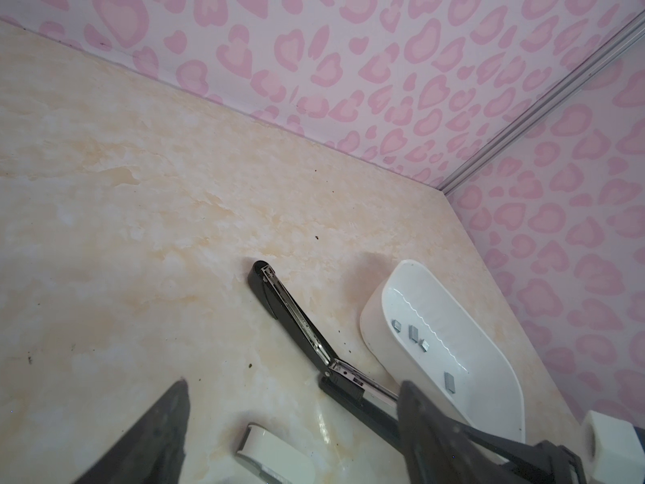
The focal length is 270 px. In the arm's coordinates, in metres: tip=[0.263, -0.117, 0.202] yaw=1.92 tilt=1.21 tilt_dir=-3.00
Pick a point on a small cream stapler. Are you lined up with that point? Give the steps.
Small cream stapler: at (270, 453)
Going straight down, the gripper lands at: (176, 446)
Gap right in the picture: about 0.071 m
Gap up in the picture: about -0.004 m
Picture right, in the arm's axes = (cos(yaw), sin(yaw)) = (cos(1.92), sin(1.92)) = (-0.342, 0.940)
Picture up, in the arm's axes = (-sin(yaw), cos(yaw)) = (-0.940, -0.342)
Move = gap right * picture right + gap up * picture up = 0.071 * (-0.342, 0.940) + (-0.004) * (-0.940, -0.342) = (-0.021, 0.068) m
Target = tip + move = (0.263, -0.117) + (-0.021, 0.068) = (0.242, -0.049) m
Distance to move = sqrt((-0.021)^2 + 0.068^2) = 0.071 m
Lined up (within 0.02 m)? 0.071 >= 0.02, so no
